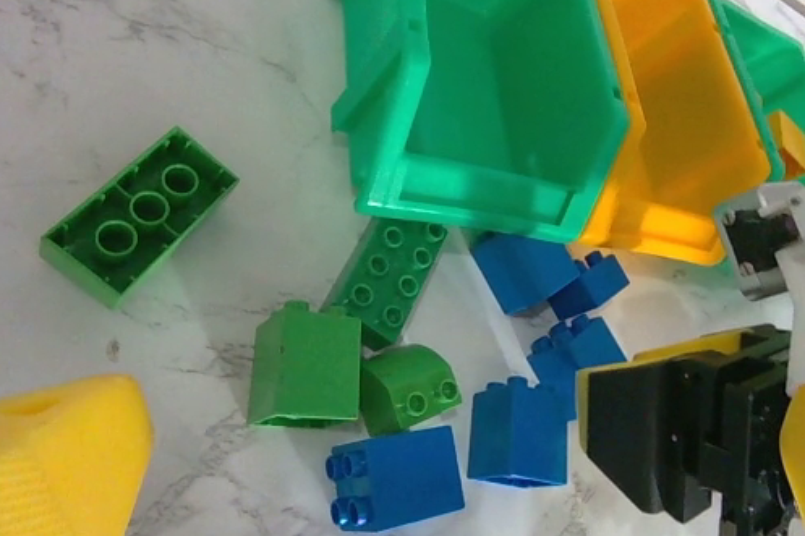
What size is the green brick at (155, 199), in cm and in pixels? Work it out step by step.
Real span ~ 6.5 cm
Opposite edges: (71, 277), (207, 152)
Span in the image = sqrt((207 - 71)**2 + (277 - 152)**2) = 185 px
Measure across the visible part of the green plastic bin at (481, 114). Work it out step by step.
Real span ~ 13.5 cm
Opposite edges: (344, 16), (608, 54)
Span in the image = sqrt((608 - 344)**2 + (54 - 16)**2) = 267 px
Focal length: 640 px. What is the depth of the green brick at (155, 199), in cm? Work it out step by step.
Distance from the camera = focal length * real span / span in the image = 640 * 6.5 / 185 = 22.5 cm
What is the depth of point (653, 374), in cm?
23.4
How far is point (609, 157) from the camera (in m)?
0.304
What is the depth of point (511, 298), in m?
0.320
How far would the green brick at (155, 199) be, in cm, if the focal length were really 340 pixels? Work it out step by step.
Distance from the camera = focal length * real span / span in the image = 340 * 6.5 / 185 = 11.9 cm
